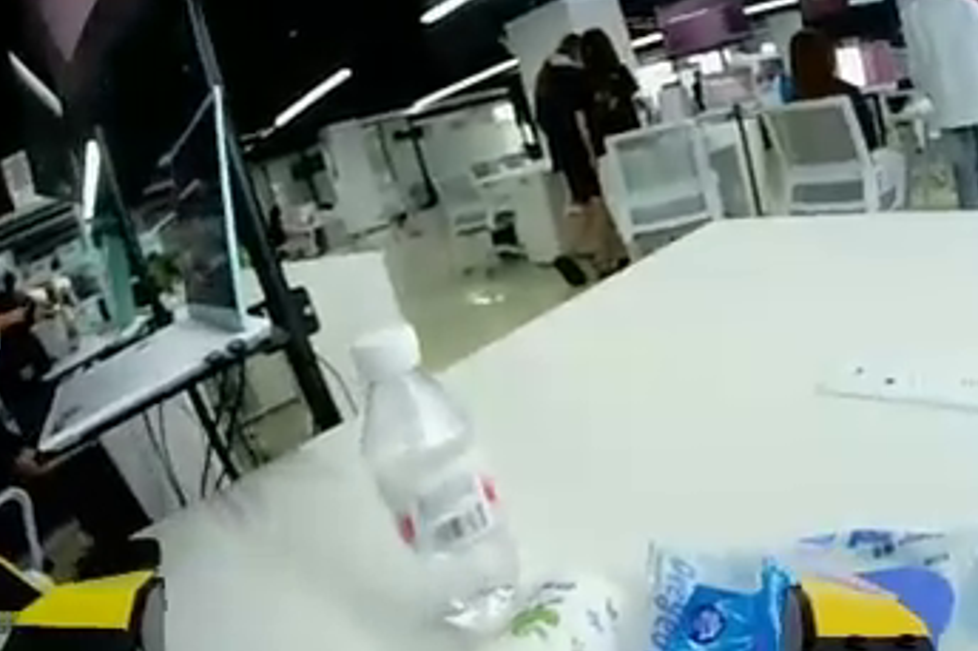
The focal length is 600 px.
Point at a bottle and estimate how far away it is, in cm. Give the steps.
Location: (433, 484)
Edges: (385, 500), (480, 461)
Size in the image = √((480 - 385)² + (500 - 461)²) = 103 px
Physical size ≈ 5.2 cm
Depth = focal length · physical size / size in the image = 600 · 5.2 / 103 = 30.3 cm
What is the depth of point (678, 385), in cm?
52.5
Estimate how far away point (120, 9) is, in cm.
52.4
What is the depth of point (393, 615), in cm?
34.2
